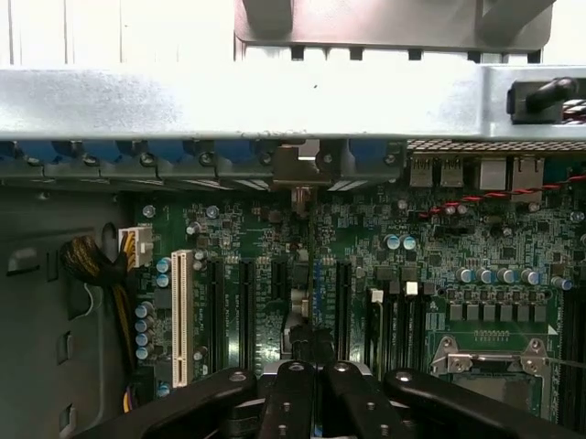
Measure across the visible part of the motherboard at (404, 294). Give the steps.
True size: about 27.4 cm
Opposite edges: (136, 281), (564, 303)
Size in the image = sqrt((564 - 136)^2 + (303 - 281)^2) = 429 px
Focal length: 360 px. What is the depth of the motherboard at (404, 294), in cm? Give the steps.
Depth = focal length * true size / size in the image = 360 * 27.4 / 429 = 23.0 cm
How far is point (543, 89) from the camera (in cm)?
7.3
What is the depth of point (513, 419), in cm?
7.9
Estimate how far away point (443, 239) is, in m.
0.227
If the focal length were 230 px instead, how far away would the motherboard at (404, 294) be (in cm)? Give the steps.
Depth = focal length * true size / size in the image = 230 * 27.4 / 429 = 14.7 cm
